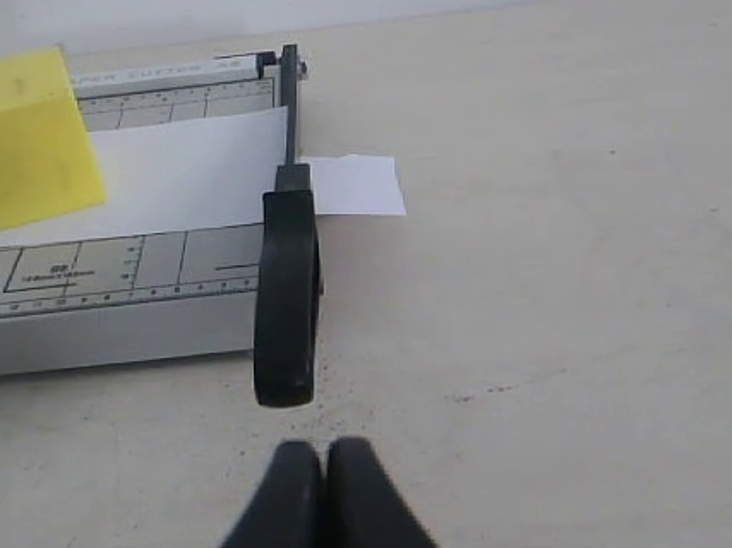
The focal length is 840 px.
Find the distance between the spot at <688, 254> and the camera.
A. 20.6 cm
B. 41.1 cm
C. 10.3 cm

B. 41.1 cm

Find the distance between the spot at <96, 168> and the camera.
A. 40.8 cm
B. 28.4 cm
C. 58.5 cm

A. 40.8 cm

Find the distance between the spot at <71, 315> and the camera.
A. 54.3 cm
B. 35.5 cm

B. 35.5 cm

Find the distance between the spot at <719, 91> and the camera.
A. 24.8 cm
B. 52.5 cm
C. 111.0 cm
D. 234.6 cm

B. 52.5 cm

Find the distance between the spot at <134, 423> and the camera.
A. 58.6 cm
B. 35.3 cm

B. 35.3 cm

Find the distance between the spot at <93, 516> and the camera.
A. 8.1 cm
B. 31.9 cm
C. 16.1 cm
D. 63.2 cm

B. 31.9 cm

